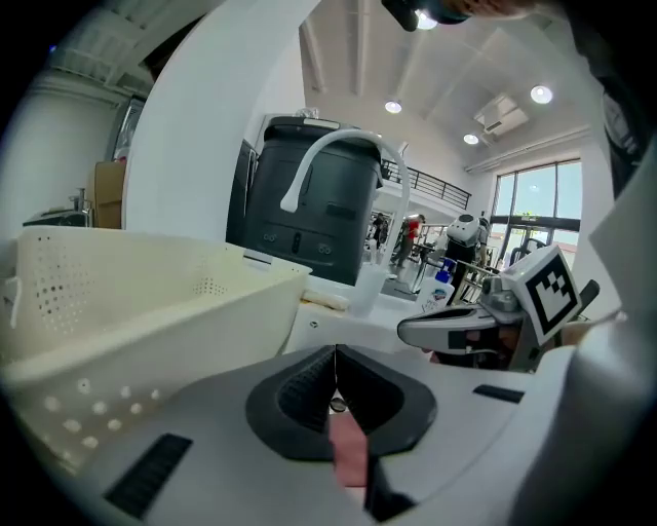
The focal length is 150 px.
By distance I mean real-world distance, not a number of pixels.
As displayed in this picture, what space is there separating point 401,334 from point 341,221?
0.500m

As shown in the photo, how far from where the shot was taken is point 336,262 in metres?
0.632

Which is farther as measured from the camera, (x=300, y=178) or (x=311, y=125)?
(x=311, y=125)

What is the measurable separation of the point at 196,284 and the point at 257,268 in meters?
0.148

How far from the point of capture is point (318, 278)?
1.312ft

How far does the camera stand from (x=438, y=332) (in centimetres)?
12.7

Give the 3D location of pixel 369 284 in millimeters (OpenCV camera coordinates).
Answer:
(75, 35, 300)

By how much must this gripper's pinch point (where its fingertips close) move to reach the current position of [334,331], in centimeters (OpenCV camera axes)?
(-0.2, 8.4, 20.3)

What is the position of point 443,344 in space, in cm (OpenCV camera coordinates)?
(11.0, 7.7, 12.2)

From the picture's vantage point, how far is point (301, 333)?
0.317m

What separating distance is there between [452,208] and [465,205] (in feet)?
2.029

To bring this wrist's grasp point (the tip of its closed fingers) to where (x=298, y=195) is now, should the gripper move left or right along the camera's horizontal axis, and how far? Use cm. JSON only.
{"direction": "left", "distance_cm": 6.5}

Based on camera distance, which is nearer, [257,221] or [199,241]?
[199,241]

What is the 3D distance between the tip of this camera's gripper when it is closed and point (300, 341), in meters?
0.248

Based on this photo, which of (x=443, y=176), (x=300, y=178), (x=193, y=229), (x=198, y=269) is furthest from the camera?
(x=443, y=176)

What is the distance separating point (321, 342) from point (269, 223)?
496mm

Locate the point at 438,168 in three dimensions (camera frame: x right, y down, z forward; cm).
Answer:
(387.0, -350.3, 437.0)

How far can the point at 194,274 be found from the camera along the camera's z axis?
270 mm

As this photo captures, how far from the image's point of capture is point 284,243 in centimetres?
60.9

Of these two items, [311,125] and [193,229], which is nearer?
[193,229]

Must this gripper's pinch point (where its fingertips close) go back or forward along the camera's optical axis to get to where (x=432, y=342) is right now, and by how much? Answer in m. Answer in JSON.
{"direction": "forward", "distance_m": 0.021}

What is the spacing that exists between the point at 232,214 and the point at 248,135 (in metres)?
1.337

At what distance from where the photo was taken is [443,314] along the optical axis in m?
0.161

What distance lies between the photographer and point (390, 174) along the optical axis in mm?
4908

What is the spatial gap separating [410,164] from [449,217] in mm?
2386

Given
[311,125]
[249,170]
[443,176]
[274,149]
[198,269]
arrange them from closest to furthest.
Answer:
[198,269] < [311,125] < [274,149] < [249,170] < [443,176]

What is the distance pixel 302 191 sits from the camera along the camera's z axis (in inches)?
21.84
